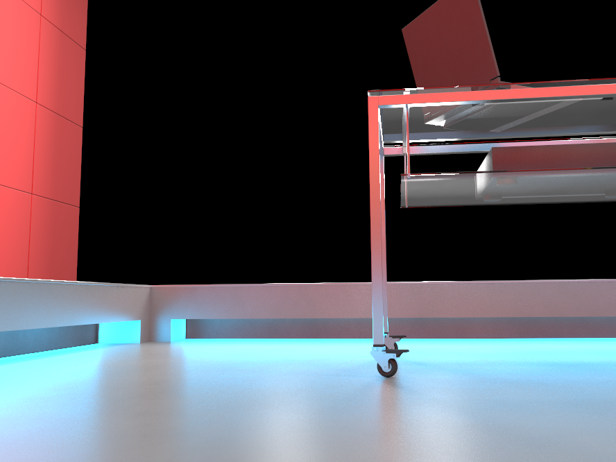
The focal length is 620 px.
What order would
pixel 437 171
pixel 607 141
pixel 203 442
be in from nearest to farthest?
pixel 203 442 < pixel 607 141 < pixel 437 171

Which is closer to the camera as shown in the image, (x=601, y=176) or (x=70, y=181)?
(x=601, y=176)

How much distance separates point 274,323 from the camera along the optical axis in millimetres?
2912

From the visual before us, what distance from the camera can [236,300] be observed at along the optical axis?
2.75 metres

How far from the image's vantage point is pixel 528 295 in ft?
8.42

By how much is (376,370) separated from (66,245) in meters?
2.59

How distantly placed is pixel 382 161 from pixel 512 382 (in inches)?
35.7

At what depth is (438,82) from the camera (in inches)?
67.4

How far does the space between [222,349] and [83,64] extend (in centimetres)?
239

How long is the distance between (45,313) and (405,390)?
128 centimetres

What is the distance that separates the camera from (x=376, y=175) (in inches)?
58.2

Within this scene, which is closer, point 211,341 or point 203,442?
point 203,442

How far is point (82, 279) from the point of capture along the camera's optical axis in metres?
3.72

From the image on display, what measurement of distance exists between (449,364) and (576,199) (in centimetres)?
65

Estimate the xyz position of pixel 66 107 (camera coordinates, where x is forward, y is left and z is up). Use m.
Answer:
(3.64, 1.42, 0.73)

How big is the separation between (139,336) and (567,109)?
76.4 inches

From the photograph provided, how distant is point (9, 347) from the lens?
2117 millimetres

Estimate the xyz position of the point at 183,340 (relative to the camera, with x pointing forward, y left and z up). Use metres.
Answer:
(2.82, 0.57, -0.50)

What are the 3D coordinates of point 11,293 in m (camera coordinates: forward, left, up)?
(1.81, 0.86, -0.18)

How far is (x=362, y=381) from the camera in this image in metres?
1.36

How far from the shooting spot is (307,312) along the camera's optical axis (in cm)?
270

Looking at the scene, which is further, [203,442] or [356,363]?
[356,363]

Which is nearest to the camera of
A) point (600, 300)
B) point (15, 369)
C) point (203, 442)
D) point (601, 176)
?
point (203, 442)
